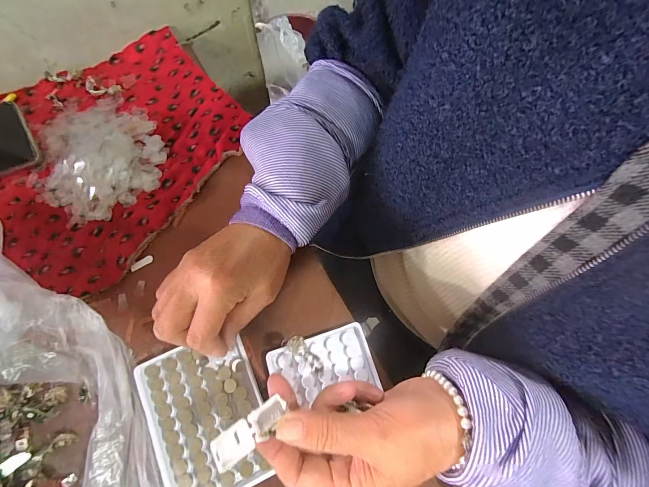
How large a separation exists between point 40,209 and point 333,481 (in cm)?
39.2

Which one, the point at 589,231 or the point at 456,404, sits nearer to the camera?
the point at 589,231

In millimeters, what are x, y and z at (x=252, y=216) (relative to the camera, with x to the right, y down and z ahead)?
(-63, -24, 274)

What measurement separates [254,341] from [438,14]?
29.8cm

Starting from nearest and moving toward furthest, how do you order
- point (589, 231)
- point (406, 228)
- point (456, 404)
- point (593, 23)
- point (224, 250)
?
point (593, 23) < point (589, 231) < point (456, 404) < point (224, 250) < point (406, 228)

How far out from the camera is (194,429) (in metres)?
0.273

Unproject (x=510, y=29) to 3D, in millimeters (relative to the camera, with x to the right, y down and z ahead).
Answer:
(102, -117, 172)

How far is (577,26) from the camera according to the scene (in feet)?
0.526

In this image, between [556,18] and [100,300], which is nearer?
[556,18]

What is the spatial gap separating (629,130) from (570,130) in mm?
27

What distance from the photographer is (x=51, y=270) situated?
0.318 metres

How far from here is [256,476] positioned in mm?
257

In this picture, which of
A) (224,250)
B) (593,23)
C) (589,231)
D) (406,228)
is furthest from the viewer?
(406,228)

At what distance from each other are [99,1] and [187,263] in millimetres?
343

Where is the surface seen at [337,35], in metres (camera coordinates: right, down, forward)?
(0.013, -0.197, 0.297)

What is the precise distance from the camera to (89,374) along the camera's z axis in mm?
283

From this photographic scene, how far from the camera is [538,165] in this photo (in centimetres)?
19.6

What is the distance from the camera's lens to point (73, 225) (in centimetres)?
33.6

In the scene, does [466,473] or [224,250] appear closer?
[466,473]

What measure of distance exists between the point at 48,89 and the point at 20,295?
0.909 ft

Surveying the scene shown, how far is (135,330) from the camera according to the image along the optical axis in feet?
1.020

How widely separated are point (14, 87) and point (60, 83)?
0.053 m

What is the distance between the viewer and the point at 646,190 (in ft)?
0.523
